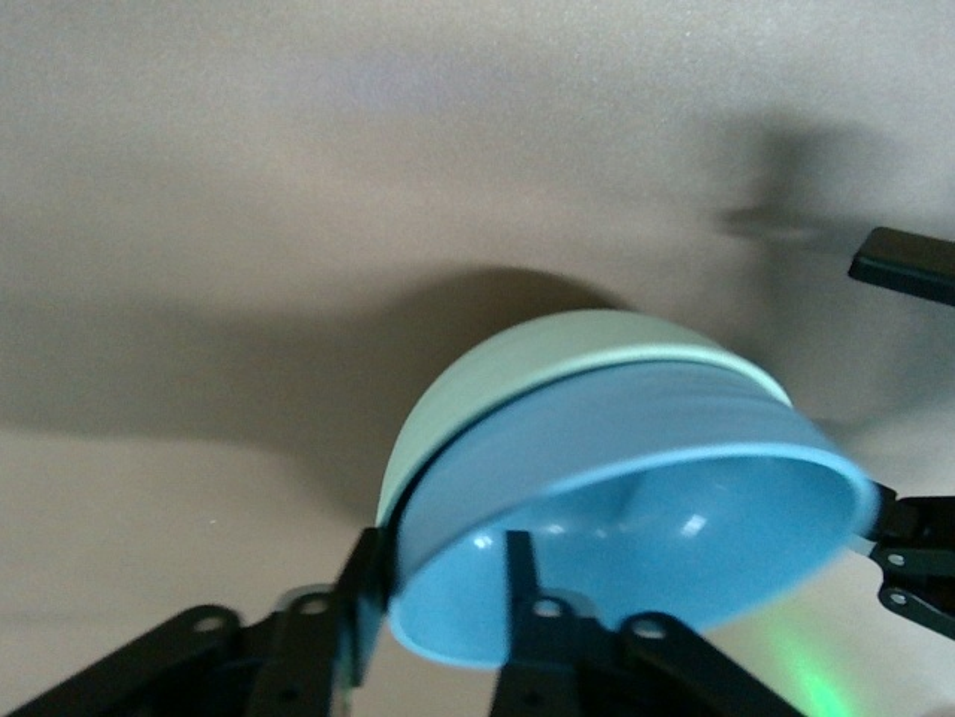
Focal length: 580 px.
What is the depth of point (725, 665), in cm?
10.0
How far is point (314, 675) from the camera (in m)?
0.090
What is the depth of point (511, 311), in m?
0.190
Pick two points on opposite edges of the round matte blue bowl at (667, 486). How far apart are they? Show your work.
Actual size ≈ 10.3 cm
Edges: (397, 546), (850, 461)
Apparent size = √((850 − 397)² + (546 − 461)²) = 461 px
